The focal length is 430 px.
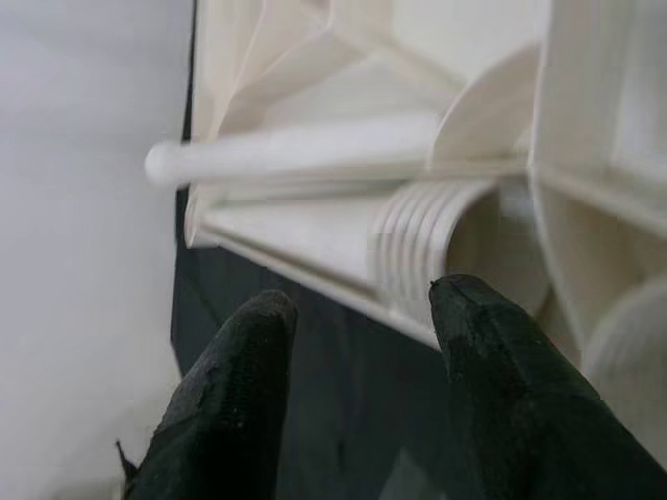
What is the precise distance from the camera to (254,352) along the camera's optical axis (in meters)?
0.073

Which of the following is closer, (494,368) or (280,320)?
(494,368)

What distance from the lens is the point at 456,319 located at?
8.2cm

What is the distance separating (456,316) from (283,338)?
0.112 ft

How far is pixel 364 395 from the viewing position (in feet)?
0.836

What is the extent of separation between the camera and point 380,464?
23.6cm

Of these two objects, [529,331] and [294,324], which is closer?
[529,331]

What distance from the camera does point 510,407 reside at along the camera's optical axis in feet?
0.204

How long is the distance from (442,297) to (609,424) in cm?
4.0

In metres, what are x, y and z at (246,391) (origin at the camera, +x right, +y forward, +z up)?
(-0.014, 0.066, -0.022)

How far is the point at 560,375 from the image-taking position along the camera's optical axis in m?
0.062

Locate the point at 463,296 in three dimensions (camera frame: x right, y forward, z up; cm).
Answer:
(2.5, 8.5, -1.0)

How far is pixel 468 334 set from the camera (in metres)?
0.076

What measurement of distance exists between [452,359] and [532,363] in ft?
0.069

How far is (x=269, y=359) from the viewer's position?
7.5 centimetres

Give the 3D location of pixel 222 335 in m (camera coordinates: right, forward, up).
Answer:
(-0.021, 0.077, -0.016)

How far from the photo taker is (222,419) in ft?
0.198

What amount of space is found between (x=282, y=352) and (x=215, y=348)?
14 millimetres

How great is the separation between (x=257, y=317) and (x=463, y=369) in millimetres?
40

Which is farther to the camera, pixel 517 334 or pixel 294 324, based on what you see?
pixel 294 324

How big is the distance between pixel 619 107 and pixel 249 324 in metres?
0.116
